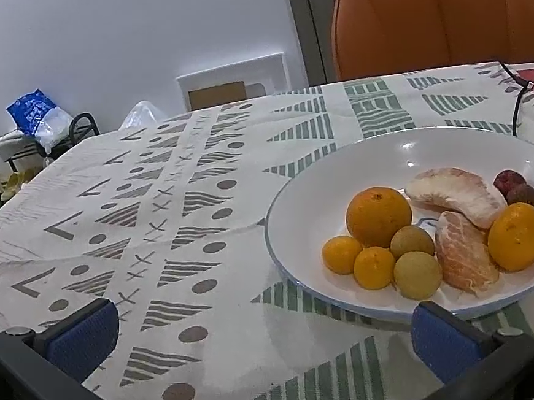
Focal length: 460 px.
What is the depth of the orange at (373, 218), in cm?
30.4
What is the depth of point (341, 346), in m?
0.24
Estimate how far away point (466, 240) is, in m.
0.25
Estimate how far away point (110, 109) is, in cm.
199.8
